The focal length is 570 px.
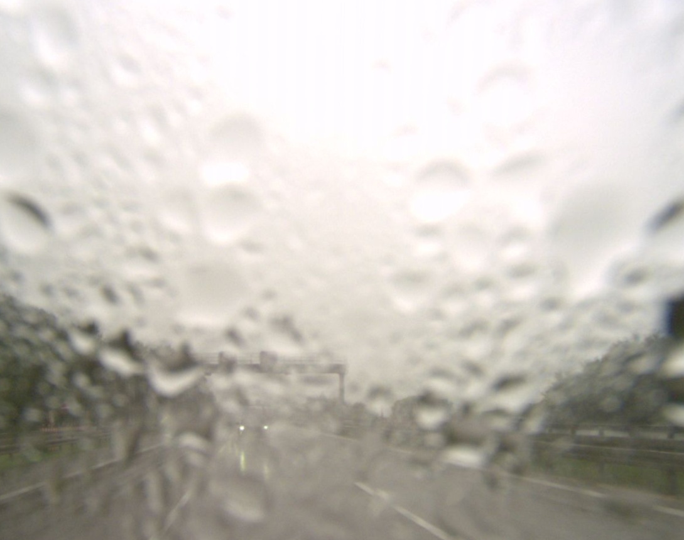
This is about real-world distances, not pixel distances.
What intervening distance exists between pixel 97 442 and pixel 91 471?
1705cm

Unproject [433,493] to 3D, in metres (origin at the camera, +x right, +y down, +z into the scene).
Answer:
(1.80, 4.41, 11.18)

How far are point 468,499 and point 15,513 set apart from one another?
27.4 ft

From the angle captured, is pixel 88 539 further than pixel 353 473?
No

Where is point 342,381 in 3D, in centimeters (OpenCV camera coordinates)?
(-22, 1004, 5199)

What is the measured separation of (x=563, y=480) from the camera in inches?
529

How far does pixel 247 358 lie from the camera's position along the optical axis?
5333 cm

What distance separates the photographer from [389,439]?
1169 inches

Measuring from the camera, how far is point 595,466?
12.1 meters

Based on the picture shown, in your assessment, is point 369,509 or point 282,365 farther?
point 282,365

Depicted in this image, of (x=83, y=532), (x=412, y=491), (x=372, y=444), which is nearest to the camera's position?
(x=83, y=532)

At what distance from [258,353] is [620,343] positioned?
42.0m

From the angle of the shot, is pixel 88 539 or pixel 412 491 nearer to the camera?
pixel 88 539

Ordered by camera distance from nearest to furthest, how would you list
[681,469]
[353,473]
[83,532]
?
[83,532], [681,469], [353,473]

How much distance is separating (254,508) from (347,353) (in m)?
43.8

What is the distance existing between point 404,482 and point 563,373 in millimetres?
63809

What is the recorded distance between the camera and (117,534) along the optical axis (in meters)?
7.10

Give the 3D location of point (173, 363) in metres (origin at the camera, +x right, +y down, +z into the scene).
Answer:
(-15.40, 8.14, 49.65)

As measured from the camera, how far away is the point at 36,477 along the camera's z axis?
14292 mm

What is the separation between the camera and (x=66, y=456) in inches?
878

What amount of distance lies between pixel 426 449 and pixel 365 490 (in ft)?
41.2

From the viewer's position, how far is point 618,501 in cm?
1018

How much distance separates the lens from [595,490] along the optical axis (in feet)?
39.1
